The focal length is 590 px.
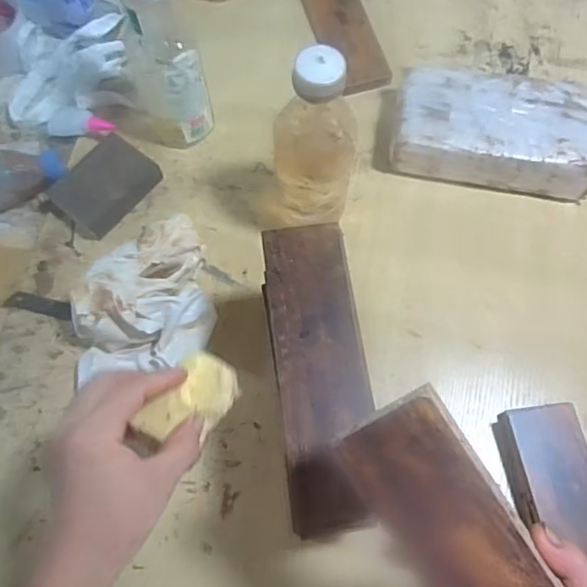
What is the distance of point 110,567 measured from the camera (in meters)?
0.338

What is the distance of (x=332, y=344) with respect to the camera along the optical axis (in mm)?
419

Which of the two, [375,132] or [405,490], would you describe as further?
[375,132]

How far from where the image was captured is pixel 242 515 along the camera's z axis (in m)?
0.523

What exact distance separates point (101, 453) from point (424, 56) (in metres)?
0.598

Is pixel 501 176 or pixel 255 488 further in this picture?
pixel 501 176

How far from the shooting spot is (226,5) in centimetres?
72.3

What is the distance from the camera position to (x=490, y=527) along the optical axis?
0.921ft

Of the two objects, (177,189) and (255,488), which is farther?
(177,189)

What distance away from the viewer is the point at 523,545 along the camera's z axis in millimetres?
278

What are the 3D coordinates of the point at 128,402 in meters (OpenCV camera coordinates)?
(-0.099, 0.066, 0.356)

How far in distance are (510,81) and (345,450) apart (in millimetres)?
471

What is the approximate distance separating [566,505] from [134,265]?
1.421 feet

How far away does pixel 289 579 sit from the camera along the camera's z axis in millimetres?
502

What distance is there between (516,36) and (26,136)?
1.932 ft

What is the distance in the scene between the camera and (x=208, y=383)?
40.1 cm

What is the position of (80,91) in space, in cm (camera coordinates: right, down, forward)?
(-24.0, -22.7, 68.7)

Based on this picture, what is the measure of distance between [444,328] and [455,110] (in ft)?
0.732

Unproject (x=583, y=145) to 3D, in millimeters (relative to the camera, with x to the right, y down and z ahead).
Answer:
(288, -146, 584)

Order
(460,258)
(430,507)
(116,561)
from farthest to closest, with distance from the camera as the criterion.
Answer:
1. (460,258)
2. (116,561)
3. (430,507)

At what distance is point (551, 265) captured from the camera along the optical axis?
0.599m

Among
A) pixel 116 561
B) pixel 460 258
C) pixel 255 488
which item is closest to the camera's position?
pixel 116 561

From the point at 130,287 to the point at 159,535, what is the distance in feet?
0.721
